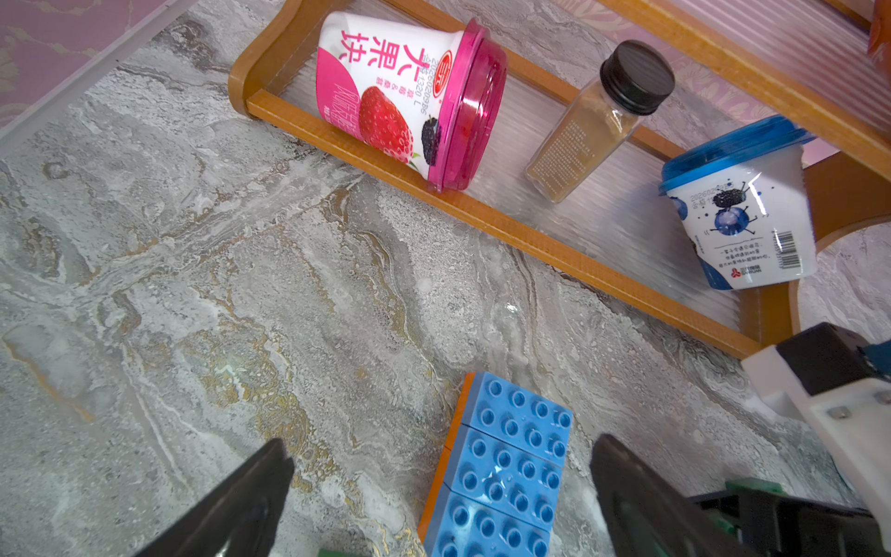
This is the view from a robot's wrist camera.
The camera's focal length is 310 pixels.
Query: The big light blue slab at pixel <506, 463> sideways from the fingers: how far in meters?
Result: 0.037 meters to the right
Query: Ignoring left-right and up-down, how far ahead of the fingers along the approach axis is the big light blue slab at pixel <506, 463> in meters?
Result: 0.052 meters
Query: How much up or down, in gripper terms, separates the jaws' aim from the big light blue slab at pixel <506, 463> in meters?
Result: 0.084 meters down
